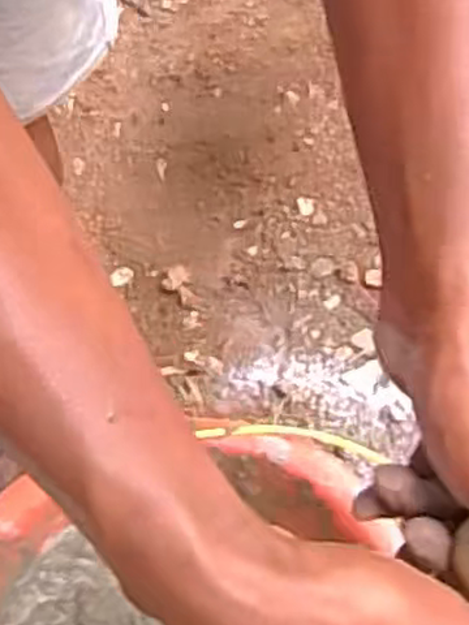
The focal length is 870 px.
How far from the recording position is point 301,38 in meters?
1.21

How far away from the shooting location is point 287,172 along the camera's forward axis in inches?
42.18

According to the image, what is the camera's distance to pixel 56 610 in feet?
1.82

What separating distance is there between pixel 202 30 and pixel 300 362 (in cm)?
62.5

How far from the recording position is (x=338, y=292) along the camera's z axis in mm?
931

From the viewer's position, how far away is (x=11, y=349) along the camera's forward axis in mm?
233

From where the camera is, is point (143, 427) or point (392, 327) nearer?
point (143, 427)

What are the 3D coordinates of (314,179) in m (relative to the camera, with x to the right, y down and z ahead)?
(0.093, -0.159, 1.040)

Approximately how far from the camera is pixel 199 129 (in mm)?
1165

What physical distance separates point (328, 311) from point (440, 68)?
0.61 m

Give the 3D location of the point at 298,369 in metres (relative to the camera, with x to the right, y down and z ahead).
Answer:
(0.061, 0.055, 0.856)

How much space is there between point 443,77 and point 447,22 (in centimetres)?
1.9

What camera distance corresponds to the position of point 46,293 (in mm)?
241

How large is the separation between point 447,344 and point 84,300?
13.6cm

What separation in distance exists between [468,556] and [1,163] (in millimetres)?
230

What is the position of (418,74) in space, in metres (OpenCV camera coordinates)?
(0.064, -0.084, 0.313)

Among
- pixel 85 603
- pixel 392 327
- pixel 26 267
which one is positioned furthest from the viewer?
pixel 85 603

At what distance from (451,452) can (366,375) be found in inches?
20.37

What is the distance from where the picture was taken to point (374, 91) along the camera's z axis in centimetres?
32.5

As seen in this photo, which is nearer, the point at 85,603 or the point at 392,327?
the point at 392,327

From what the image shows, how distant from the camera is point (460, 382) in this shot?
12.30 inches

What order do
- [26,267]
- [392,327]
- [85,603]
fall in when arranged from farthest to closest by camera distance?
[85,603], [392,327], [26,267]
